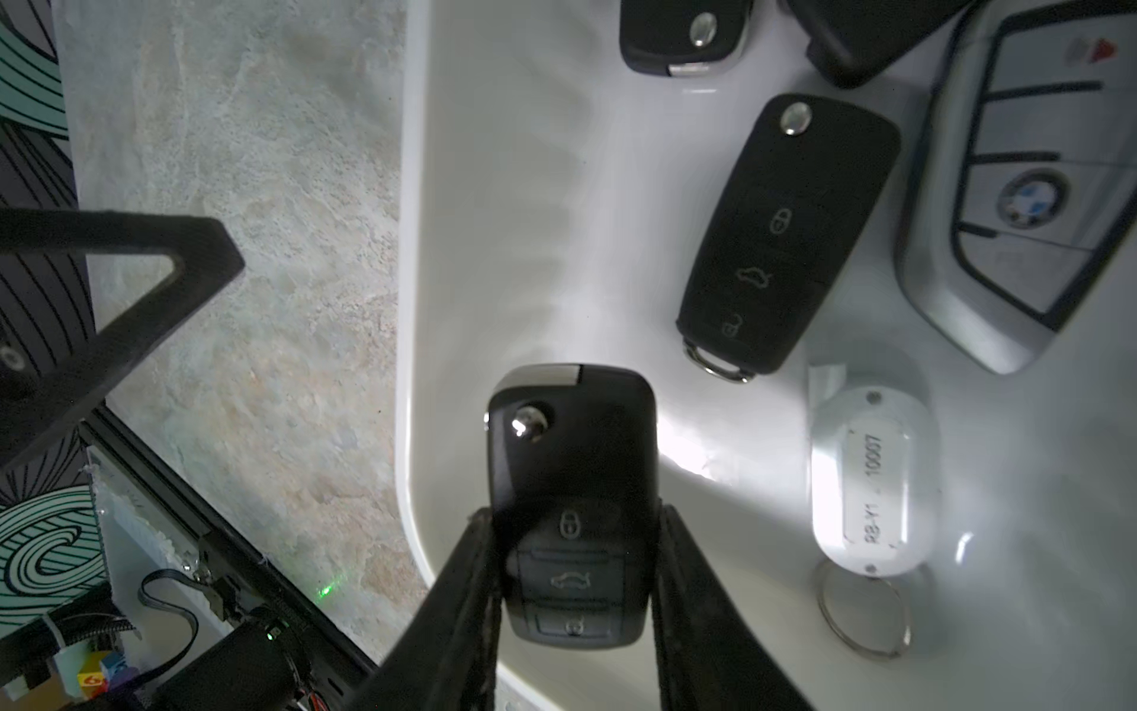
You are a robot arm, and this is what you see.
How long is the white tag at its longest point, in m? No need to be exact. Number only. 0.05
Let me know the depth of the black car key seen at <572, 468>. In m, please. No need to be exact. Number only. 0.09
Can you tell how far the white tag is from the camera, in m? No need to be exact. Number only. 0.11
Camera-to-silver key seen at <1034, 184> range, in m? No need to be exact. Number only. 0.08
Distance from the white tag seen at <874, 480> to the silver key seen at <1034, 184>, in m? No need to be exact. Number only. 0.07
